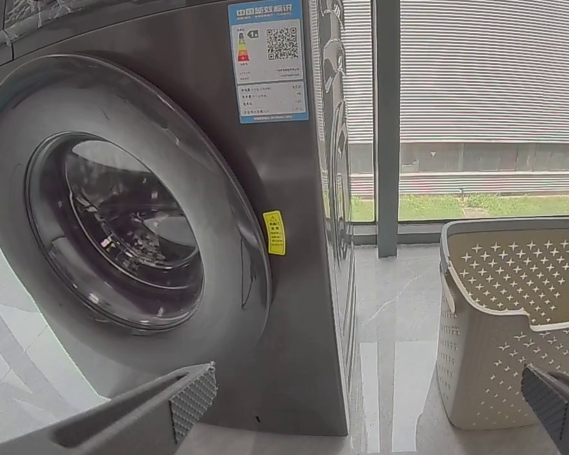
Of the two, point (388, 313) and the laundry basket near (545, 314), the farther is point (388, 313).
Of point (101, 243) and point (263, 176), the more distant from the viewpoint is point (101, 243).
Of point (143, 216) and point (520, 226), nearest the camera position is point (143, 216).
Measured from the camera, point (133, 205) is 0.43 m away.
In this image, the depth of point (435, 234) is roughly 1.10 m.
